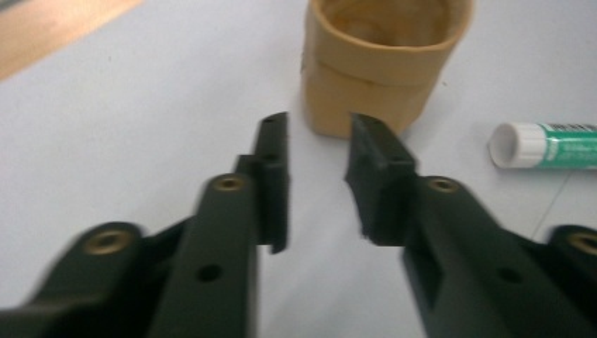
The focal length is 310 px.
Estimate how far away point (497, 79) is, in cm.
19.9
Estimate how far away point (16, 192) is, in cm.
16.5
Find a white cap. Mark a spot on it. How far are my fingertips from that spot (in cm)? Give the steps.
Where the fingertips would meet: pixel (312, 155), depth ≈ 10.8 cm
White cap: pixel (517, 142), depth ≈ 16.1 cm
Ahead = object depth − fingertip depth = 16.1 − 10.8 = 5.3 cm
Right of the fingertips ≈ 11.2 cm
Down from the fingertips ≈ -0.9 cm
Distance = √(ahead² + right² + down²) = √(5.3² + 11.2² + (-0.9)²) = 12.4 cm
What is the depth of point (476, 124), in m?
0.186
